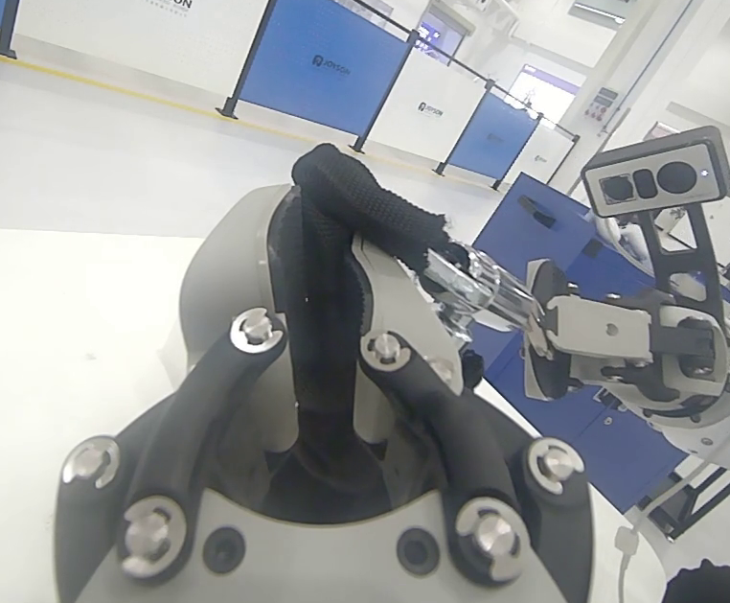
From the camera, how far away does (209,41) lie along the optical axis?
2943 mm

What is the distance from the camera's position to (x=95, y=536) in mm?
67

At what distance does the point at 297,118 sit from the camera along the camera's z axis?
3715 millimetres

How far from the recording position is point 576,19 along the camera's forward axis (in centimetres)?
573.8

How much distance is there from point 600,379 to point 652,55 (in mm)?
5338

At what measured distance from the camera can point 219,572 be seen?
0.206ft

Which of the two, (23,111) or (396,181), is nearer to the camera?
(23,111)

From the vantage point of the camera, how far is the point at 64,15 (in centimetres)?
234.0

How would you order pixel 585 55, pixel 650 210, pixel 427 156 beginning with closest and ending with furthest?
1. pixel 650 210
2. pixel 427 156
3. pixel 585 55

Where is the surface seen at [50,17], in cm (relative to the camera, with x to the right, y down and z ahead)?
(-185.8, -165.4, 230.2)

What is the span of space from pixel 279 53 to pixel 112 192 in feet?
6.86

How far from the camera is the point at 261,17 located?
304.0 cm

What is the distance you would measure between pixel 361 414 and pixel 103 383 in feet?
1.07

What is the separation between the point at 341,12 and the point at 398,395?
3948 mm

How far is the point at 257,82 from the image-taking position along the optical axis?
10.888 feet

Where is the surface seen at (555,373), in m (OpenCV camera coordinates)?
(0.082, 0.031, 0.210)

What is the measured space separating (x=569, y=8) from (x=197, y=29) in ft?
17.34

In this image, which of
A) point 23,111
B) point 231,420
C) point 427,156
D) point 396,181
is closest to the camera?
point 231,420

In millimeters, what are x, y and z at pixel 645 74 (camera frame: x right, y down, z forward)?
(2700, -2154, 4253)

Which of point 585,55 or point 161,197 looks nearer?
point 161,197

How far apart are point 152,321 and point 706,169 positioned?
0.44 m

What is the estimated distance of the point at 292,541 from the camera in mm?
66

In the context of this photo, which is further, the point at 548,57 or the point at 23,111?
the point at 548,57
